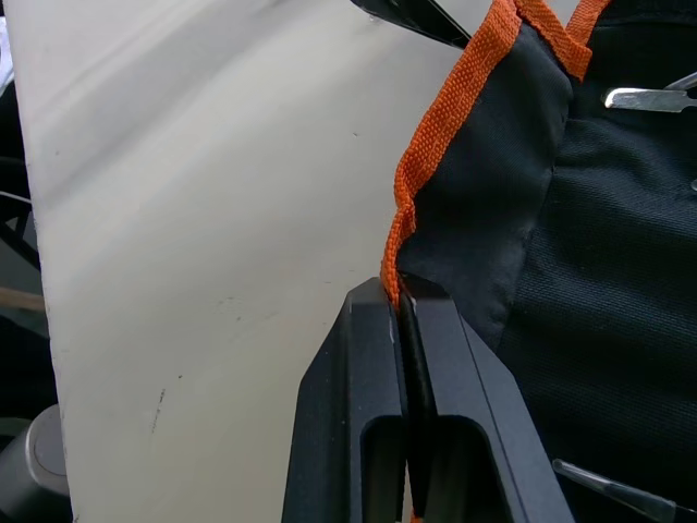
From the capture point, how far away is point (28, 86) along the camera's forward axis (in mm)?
338

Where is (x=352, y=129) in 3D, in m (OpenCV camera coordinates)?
(0.003, -0.058, 0.193)

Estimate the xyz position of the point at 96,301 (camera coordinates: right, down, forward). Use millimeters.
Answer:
(-120, 21, 204)

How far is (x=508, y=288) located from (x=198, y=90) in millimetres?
221

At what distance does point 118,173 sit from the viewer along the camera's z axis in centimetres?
24.4

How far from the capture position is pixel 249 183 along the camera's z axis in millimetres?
202

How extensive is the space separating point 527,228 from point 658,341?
0.040 m

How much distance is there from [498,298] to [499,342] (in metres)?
0.011

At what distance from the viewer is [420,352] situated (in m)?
0.067

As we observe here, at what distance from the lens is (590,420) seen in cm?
9.1

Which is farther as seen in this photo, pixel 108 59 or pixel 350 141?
pixel 108 59

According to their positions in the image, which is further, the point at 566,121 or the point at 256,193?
the point at 256,193

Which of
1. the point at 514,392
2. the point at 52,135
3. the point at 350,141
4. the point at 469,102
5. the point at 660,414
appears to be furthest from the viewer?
the point at 52,135

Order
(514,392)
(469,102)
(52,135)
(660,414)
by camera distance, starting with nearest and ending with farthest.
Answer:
(514,392), (660,414), (469,102), (52,135)

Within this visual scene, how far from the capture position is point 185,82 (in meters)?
0.262

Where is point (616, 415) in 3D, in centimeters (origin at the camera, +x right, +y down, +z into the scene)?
(5.8, 3.4, 9.0)

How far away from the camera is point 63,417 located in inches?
7.20

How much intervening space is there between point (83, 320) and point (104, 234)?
0.048 metres

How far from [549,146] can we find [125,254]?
0.633 feet

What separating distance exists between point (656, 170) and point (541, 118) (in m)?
0.033

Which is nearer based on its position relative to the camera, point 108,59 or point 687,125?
point 687,125

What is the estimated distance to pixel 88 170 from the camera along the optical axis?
25.6 centimetres

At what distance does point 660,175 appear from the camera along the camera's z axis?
0.112 m
